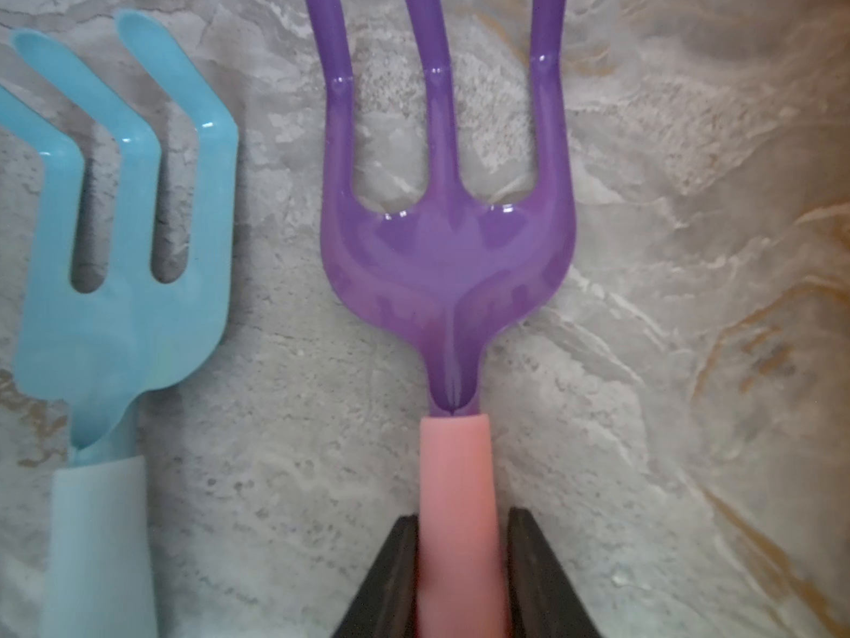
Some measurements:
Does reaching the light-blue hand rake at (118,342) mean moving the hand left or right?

left

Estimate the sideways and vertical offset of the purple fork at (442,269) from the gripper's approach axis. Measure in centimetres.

left: 0.6 centimetres / up: 5.7 centimetres

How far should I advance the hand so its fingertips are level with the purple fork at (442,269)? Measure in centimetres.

approximately 2.7 centimetres

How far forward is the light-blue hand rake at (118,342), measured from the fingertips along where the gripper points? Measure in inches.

approximately 1.0 inches

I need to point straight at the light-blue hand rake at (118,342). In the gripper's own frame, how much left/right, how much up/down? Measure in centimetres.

left: 9.7 centimetres / up: 3.7 centimetres

